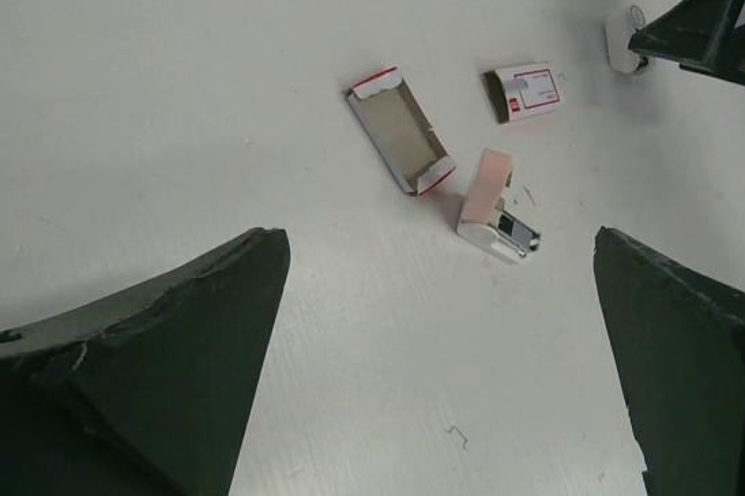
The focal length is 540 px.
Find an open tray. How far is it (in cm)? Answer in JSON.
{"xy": [398, 131], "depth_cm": 32.6}
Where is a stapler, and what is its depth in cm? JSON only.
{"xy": [490, 202], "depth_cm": 29.0}
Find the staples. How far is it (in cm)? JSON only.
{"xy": [525, 93], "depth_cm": 39.1}
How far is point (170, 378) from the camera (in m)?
0.09
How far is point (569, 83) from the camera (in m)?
0.45
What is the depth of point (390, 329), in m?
0.29
